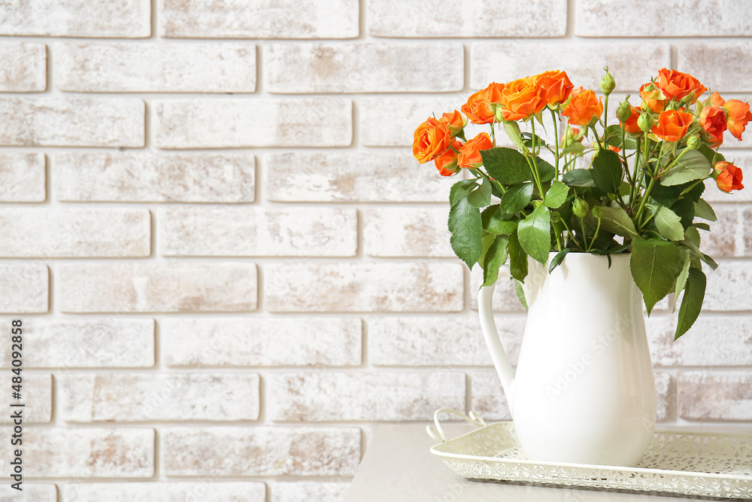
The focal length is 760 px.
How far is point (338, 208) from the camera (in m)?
0.95
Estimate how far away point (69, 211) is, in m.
0.95
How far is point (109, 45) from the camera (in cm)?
94.8
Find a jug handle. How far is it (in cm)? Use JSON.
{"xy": [494, 336], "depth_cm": 75.3}
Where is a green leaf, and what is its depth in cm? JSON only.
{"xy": [654, 268], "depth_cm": 65.5}
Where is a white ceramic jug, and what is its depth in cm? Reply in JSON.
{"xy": [579, 363], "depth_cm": 69.2}
